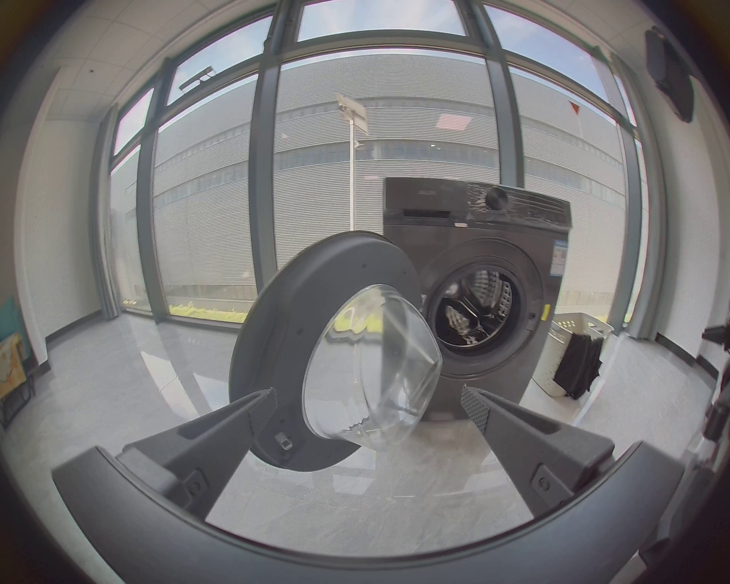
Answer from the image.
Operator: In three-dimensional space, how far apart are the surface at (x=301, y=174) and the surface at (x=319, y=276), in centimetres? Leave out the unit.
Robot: 114.4
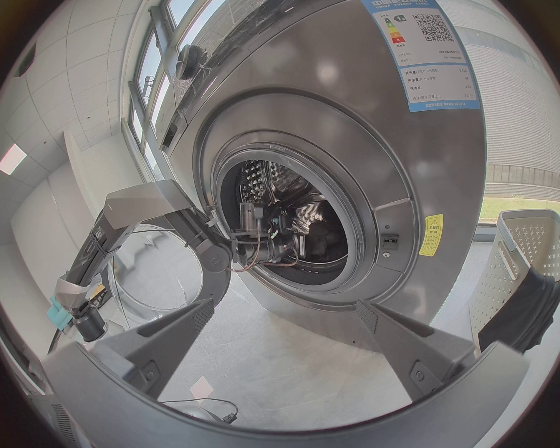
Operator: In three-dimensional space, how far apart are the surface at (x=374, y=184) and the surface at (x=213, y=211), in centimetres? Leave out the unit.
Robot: 36.5
